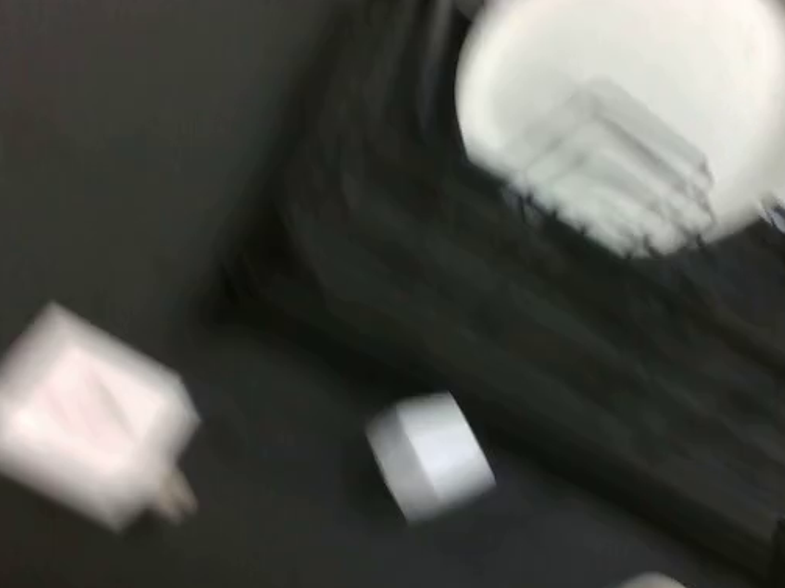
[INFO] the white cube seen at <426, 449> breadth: 1.8 inches
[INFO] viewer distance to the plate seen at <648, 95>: 20.5 inches
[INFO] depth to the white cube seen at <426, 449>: 16.7 inches
